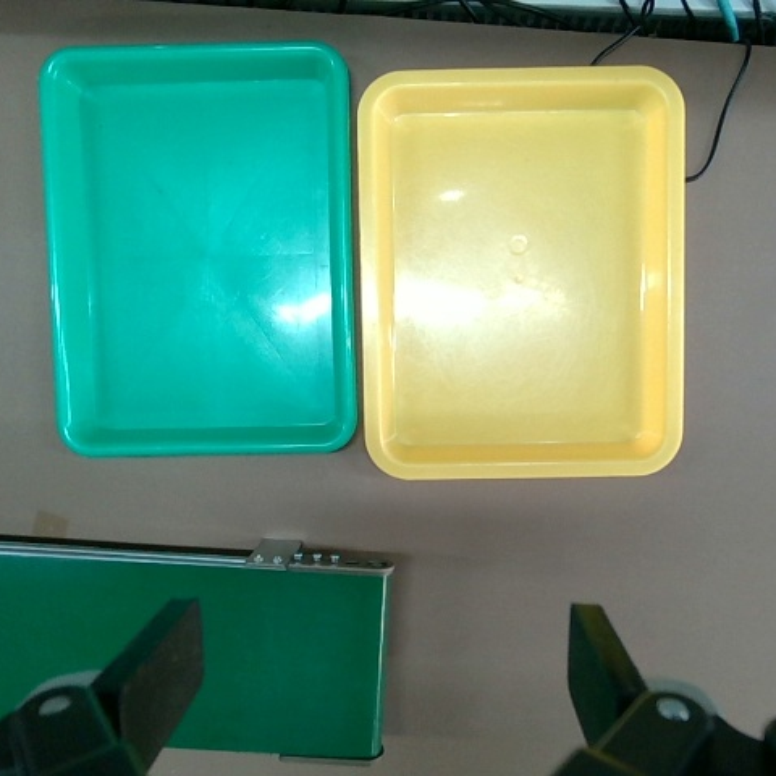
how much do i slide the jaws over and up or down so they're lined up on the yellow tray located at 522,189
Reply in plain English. To line the gripper up with the yellow tray located at 522,189, it should move 3.6 inches to the right and 7.4 inches up.
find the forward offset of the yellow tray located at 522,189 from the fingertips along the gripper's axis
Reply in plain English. The fingertips would come level with the yellow tray located at 522,189 after a forward move of 15.5 inches.
